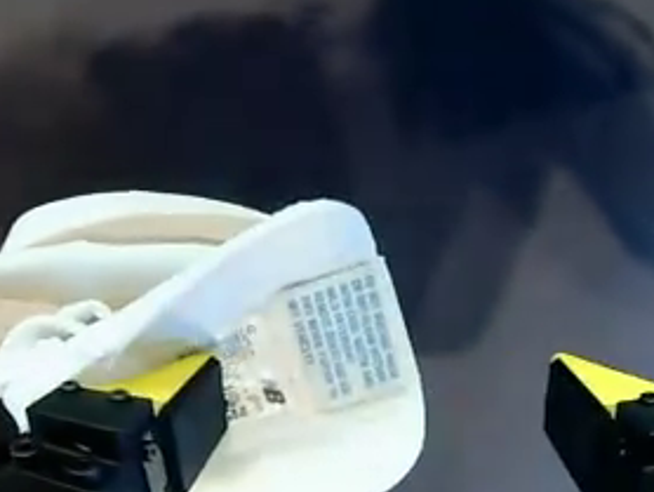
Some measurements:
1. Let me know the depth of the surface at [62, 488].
~0.063 m
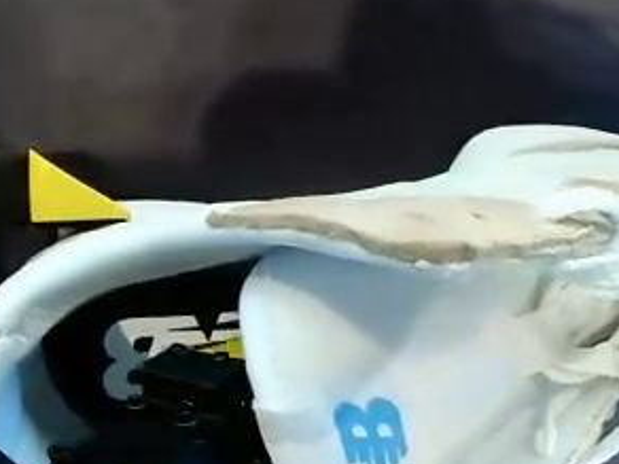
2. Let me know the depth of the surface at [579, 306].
~0.092 m
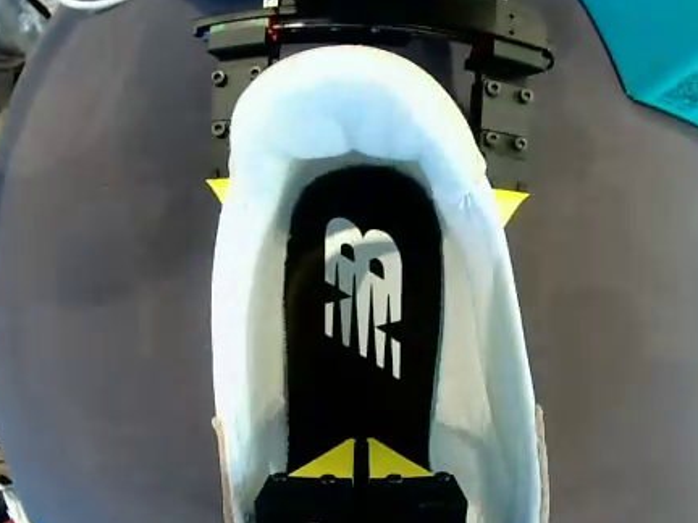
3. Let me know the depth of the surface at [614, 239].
~0.152 m
